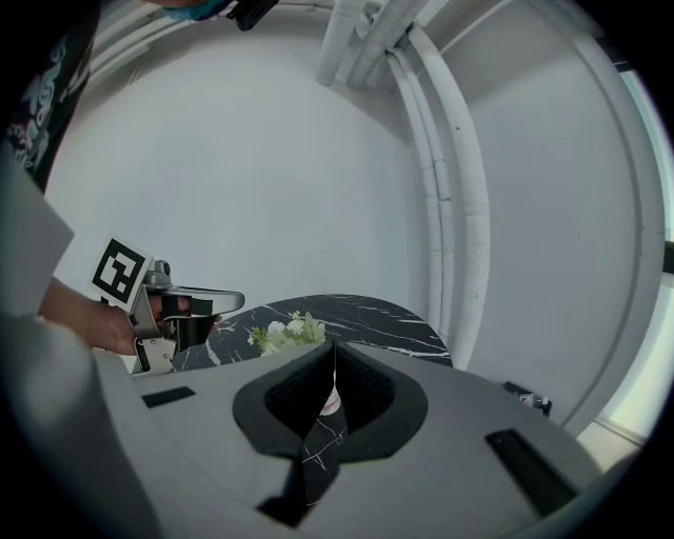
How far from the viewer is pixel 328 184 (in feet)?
2.399

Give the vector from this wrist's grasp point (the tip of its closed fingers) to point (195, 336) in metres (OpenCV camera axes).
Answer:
(-0.200, 0.048, 0.070)

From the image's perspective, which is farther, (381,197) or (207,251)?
(381,197)

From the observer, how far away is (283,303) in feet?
2.355

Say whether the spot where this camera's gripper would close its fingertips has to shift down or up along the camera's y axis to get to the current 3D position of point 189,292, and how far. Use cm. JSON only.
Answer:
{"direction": "up", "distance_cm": 2.6}

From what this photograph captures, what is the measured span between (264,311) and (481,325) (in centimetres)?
89.6

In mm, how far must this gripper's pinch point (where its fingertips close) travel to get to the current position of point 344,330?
369

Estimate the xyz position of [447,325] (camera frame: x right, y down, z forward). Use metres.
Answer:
(0.491, 0.261, 0.610)

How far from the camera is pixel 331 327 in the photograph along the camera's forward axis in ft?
1.541

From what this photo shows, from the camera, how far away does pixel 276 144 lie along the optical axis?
63.6 centimetres

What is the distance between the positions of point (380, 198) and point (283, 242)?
0.557m

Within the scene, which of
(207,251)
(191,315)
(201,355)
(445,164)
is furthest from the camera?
(207,251)

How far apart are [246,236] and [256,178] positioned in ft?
0.906

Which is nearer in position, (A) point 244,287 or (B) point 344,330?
(B) point 344,330

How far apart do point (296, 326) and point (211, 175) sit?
31.07 inches

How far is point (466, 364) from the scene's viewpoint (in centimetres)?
52.7

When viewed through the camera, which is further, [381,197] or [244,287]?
[381,197]

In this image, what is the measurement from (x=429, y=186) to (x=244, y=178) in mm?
809

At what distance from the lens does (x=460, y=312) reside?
0.510m

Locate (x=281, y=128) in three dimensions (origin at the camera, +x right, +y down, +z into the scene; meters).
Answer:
(-0.279, -0.697, 0.627)

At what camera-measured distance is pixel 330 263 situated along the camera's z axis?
790 millimetres

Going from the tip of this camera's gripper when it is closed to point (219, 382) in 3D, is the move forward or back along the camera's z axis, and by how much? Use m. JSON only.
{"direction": "back", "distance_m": 0.061}

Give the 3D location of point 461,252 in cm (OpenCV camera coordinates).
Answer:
(45.0, -5.6, 49.0)

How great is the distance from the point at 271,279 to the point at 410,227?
0.814 m

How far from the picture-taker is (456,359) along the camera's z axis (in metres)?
0.545

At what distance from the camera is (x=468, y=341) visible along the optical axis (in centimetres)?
49.7

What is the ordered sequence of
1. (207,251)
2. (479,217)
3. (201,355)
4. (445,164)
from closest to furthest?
(201,355) < (479,217) < (445,164) < (207,251)
